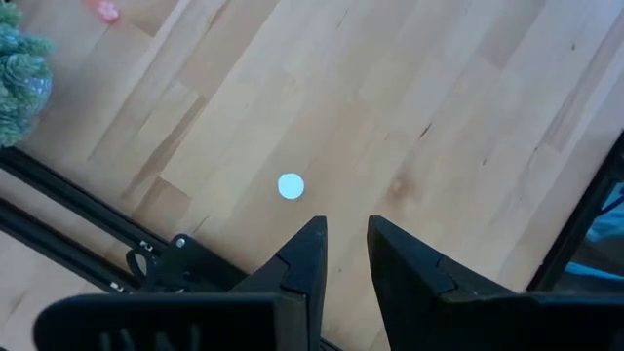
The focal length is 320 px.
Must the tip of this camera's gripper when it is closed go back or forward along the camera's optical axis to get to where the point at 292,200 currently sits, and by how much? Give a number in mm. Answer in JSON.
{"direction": "forward", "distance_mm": 272}

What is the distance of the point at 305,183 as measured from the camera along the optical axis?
383mm

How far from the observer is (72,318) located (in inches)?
1.39

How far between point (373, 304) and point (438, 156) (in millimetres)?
203

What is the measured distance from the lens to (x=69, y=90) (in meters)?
0.354

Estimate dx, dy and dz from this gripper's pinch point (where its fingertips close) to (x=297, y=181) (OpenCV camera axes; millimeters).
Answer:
(-30, -16, 273)

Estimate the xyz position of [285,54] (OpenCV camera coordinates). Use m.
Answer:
(-0.035, -0.150, 0.379)

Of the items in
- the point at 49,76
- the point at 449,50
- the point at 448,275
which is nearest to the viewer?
the point at 448,275

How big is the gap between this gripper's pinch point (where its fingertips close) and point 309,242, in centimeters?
2.9

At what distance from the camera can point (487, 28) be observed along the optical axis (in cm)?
40.4

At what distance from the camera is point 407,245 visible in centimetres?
8.0

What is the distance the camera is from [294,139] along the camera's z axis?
38.1 centimetres

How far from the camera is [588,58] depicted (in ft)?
1.376

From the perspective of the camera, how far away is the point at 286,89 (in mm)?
380

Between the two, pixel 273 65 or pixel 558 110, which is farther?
pixel 558 110

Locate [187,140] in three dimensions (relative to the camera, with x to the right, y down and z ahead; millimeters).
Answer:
(-148, -45, 368)

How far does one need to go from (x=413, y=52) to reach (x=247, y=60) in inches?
8.14

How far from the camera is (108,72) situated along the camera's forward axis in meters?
0.358

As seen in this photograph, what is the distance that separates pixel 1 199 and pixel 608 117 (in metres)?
0.751

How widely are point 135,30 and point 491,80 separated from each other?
44.1 centimetres

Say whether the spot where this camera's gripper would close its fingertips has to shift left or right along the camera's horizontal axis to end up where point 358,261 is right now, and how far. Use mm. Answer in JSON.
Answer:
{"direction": "right", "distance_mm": 44}

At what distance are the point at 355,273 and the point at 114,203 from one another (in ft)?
0.971

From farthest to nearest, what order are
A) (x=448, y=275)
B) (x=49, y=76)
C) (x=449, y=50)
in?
(x=449, y=50) → (x=49, y=76) → (x=448, y=275)

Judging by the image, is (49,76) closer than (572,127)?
Yes

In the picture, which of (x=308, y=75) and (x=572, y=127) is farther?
(x=572, y=127)

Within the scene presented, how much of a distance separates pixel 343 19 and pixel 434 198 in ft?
0.817

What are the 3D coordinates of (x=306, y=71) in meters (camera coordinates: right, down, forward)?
(-0.009, -0.130, 0.382)
